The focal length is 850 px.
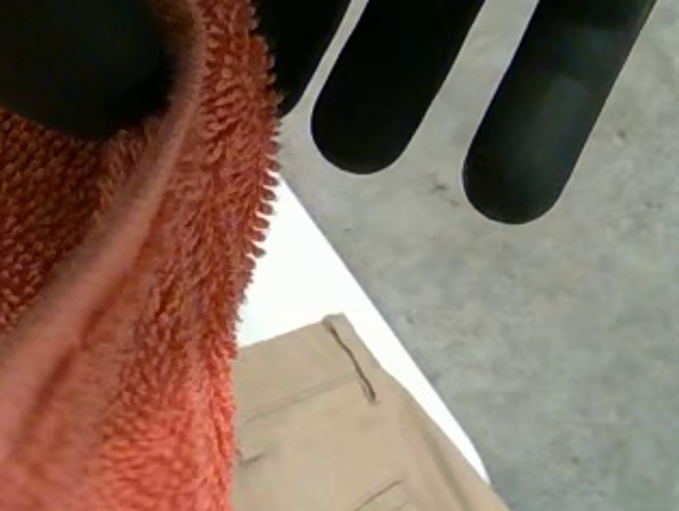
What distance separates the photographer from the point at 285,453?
38.8cm

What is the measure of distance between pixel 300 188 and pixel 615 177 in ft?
0.840

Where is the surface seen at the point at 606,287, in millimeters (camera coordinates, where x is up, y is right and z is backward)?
(-24, 210, -700)

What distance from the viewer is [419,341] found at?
2.485ft

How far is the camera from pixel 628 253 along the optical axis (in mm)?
688

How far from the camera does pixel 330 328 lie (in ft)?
1.598

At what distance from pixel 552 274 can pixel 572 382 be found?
0.306ft

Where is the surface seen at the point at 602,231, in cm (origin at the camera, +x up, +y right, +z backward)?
(2.0, 20.4, -68.8)

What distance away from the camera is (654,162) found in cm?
66.3

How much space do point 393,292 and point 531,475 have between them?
0.197 metres

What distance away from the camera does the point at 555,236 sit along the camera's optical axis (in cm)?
69.9

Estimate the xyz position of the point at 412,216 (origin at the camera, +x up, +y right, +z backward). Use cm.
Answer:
(3.3, 6.0, -72.6)

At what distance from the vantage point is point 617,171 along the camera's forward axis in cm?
67.2

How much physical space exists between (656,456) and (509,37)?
35.9 centimetres

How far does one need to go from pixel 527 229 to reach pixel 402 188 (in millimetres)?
106

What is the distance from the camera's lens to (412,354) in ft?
2.499

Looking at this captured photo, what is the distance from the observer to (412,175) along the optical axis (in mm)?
716

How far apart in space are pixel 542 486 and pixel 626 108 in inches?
12.94
